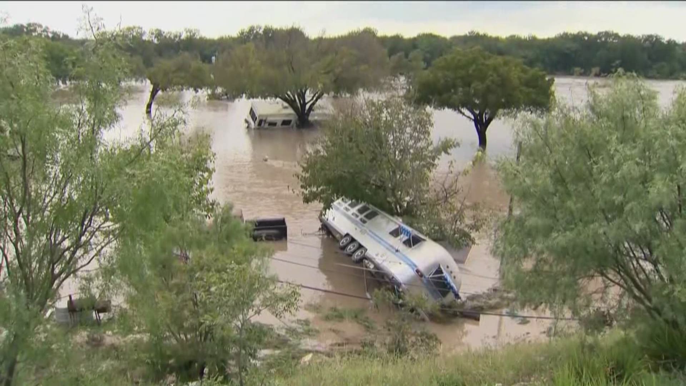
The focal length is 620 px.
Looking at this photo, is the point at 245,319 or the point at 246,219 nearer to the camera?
the point at 245,319

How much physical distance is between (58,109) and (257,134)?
37227mm

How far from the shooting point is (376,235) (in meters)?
18.0

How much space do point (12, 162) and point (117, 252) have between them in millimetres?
1550

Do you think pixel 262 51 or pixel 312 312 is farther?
pixel 262 51

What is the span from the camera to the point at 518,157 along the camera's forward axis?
1136 cm

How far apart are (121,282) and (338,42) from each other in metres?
55.1

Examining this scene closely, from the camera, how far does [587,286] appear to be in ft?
33.9

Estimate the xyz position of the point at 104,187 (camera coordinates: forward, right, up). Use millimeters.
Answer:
(7102, -2715, 59)

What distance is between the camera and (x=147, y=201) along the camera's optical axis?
7.14m

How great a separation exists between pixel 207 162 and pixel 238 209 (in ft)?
24.4

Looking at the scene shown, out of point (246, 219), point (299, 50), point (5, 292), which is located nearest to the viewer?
point (5, 292)

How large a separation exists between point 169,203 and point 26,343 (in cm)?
214

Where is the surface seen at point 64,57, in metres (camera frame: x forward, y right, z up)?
(7.65, -3.41, 1.66)

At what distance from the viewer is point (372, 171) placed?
776 inches

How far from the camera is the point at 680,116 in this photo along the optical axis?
9398mm

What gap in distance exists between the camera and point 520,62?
3825 cm

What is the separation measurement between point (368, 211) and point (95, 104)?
12.9 metres

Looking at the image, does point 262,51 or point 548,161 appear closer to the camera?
point 548,161

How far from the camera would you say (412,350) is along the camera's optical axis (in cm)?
1294

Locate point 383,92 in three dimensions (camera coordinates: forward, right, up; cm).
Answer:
(3256, 211, 522)

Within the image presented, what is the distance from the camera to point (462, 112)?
38031 millimetres

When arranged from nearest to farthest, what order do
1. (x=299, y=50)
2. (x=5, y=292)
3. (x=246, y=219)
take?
(x=5, y=292) → (x=246, y=219) → (x=299, y=50)
